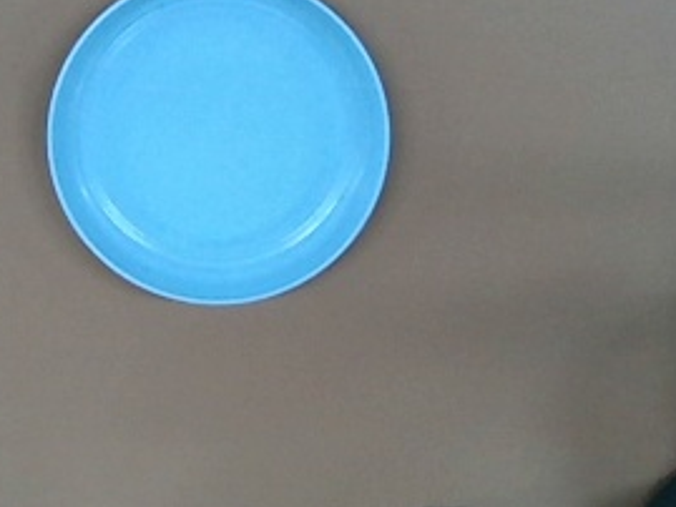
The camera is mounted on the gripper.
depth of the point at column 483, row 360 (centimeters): 64.8
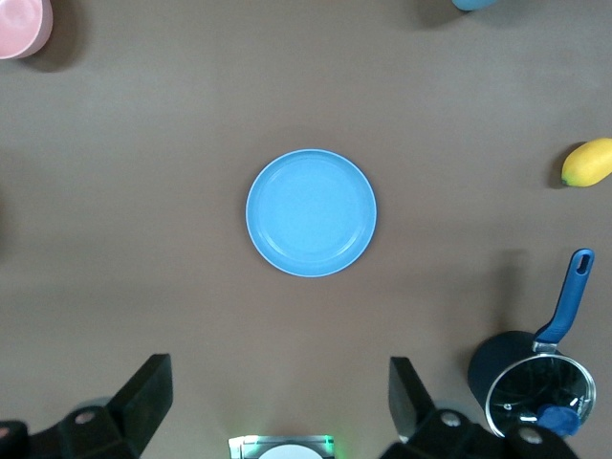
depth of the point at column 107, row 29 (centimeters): 52.3
